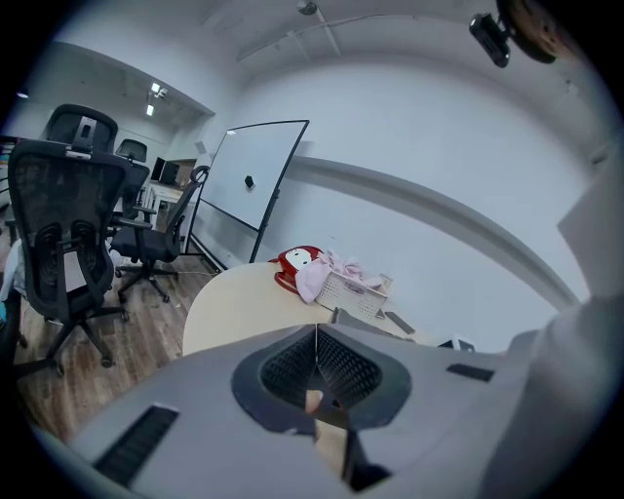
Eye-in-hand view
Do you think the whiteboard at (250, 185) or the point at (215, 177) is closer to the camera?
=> The whiteboard at (250, 185).
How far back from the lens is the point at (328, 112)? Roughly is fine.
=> 94 cm.
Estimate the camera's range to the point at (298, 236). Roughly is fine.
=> 117 cm.
